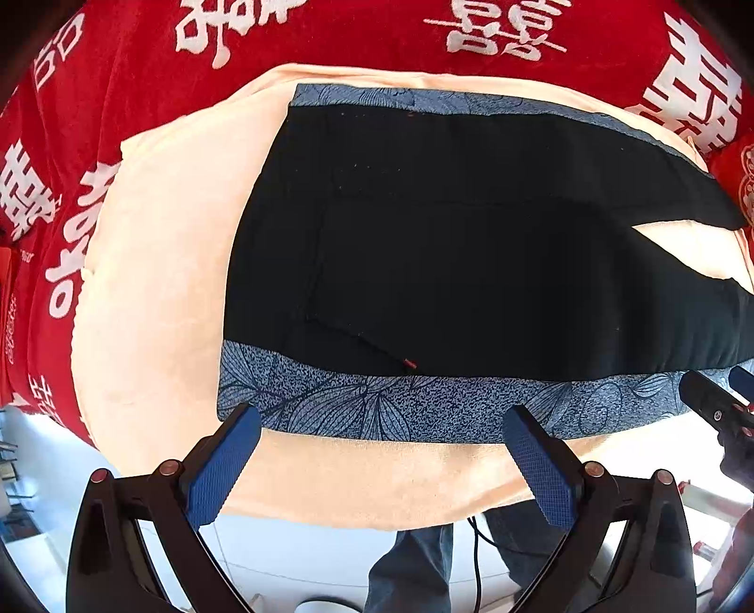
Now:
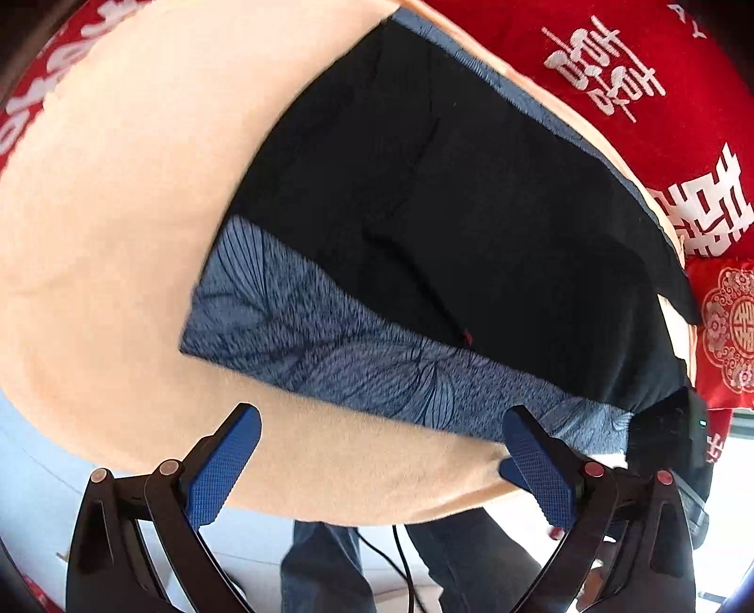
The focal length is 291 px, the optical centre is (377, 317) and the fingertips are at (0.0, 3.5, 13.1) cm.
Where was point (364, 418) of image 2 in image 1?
[347, 441]
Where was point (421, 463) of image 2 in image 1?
[417, 469]
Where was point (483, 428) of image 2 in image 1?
[451, 434]
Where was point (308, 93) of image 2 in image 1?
[242, 223]
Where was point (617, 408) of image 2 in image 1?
[633, 375]
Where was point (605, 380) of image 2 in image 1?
[595, 354]
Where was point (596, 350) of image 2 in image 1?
[573, 326]
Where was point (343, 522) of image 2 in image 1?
[383, 525]
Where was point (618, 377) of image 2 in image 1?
[620, 342]
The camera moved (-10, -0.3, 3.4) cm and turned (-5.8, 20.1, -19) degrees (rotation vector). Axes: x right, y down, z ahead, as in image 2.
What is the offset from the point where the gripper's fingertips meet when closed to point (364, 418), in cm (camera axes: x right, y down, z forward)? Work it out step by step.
Same point in image 1: (347, 441)
Lens distortion: small
With the camera's turn undone = (347, 441) rotated by (5.8, -20.1, 19) degrees = (201, 386)
Parallax in x = 201 − 364 = -163 px
Pixels from centre = 201 − 377 = -176 px
Depth = (focal length × move right − pixels from centre × move ahead) ÷ parallax = (291 × (-10) − (-176) × 3.4) ÷ (-163) = (-2910 − (-598.4)) ÷ (-163) = -2311.6 ÷ (-163) = 14.2 cm
Right of the camera ≈ -0.6 cm
Down from the camera ≈ 5.1 cm
Offset = (right, down, depth) − fingertips = (-0.6, 5.1, 14.2) − (0.0, 3.5, 13.1) = (-0.6, 1.6, 1.1) cm
Would closing now pinch that exact spot? no
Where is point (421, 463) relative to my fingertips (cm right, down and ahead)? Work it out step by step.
Same point in image 1: (417, 469)
Lens distortion: large, but it has little effect on this depth
With the camera's turn undone = (417, 469) rotated by (5.8, -20.1, 19) degrees = (269, 427)
Parallax in x = 269 − 421 = -152 px
Pixels from centre = 269 − 377 = -108 px
Depth = (focal length × move right − pixels from centre × move ahead) ÷ parallax = (291 × (-10) − (-108) × 3.4) ÷ (-152) = (-2910 − (-367.2)) ÷ (-152) = -2542.8 ÷ (-152) = 16.7 cm
Right of the camera ≈ 2.8 cm
Down from the camera ≈ 9.3 cm
Offset = (right, down, depth) − fingertips = (2.8, 9.3, 16.7) − (0.0, 3.5, 13.1) = (2.8, 5.8, 3.6) cm
Would closing now pinch that exact spot? no
